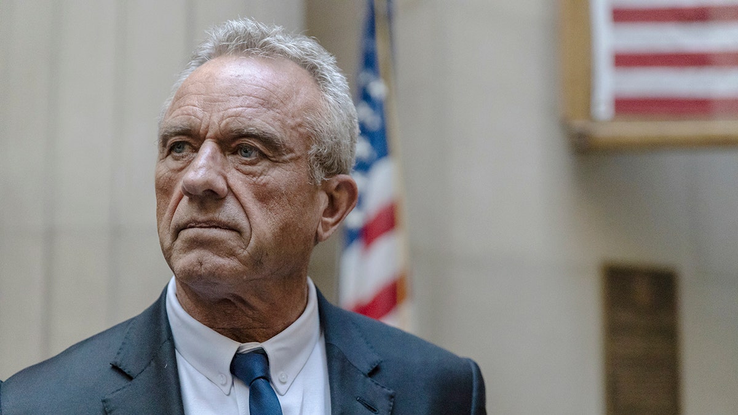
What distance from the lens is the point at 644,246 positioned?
5.52 m

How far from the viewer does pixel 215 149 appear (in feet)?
6.80

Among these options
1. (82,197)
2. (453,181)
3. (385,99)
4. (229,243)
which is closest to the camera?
(229,243)

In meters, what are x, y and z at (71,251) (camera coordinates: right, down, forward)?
(-1.18, 0.17, 2.99)

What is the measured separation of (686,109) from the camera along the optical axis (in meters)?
4.91

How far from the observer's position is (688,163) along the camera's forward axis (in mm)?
5656

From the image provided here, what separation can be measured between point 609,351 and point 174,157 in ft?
13.3

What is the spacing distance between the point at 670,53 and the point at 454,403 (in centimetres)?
352

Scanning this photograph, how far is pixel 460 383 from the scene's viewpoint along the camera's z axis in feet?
7.88

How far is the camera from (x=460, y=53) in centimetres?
525

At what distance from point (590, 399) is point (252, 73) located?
4043 mm

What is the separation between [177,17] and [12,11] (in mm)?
781

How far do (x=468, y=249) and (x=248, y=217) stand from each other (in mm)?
3301

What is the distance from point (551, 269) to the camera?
5324 mm

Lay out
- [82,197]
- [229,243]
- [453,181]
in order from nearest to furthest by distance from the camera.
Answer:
[229,243], [82,197], [453,181]

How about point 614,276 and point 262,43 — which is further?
point 614,276

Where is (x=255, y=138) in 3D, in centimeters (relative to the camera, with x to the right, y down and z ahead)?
(-31, -19, 209)

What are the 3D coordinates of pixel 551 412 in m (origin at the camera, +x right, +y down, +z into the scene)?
(1.27, 1.42, 5.25)

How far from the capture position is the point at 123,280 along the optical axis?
3178mm

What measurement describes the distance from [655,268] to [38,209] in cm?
425

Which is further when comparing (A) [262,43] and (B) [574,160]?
(B) [574,160]

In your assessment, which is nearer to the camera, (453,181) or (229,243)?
(229,243)

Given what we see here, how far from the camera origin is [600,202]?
5.48 meters
